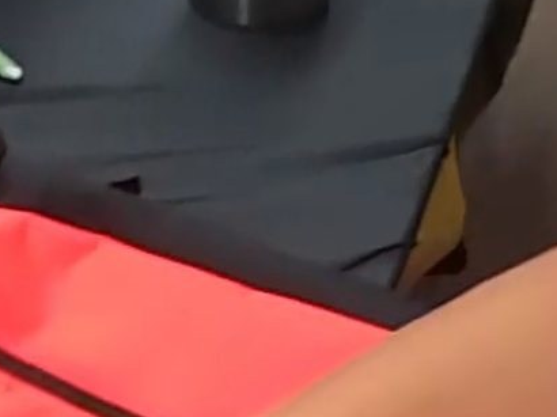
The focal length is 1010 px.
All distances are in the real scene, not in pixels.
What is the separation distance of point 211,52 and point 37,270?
0.35 meters

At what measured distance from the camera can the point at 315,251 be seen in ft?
1.66

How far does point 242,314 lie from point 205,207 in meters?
0.09

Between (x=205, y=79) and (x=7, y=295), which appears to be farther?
(x=205, y=79)

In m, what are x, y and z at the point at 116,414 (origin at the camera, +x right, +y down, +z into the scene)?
(-0.066, 0.084, 0.401)

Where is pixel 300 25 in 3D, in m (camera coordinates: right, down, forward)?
(0.015, -0.127, 0.718)

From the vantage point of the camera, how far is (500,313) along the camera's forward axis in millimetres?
362

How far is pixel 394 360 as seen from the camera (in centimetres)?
35.7

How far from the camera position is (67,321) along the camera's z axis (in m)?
0.44

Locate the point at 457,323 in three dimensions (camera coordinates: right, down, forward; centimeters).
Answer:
(6.3, 4.1, 36.5)

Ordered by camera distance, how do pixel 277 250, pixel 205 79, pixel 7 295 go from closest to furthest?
pixel 7 295
pixel 277 250
pixel 205 79

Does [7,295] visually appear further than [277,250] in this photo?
No

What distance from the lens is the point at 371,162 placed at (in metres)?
0.57

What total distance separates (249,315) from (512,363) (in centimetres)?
13.7

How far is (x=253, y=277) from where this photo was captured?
464mm

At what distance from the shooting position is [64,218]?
465mm

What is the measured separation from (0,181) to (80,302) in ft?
0.24

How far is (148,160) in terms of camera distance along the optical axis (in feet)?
1.82

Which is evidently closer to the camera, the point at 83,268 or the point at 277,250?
the point at 83,268

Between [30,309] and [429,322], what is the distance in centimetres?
17.4

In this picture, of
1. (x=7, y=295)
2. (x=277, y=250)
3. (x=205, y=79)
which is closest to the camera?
(x=7, y=295)

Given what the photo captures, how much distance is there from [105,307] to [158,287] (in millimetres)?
25

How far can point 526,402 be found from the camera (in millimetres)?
349
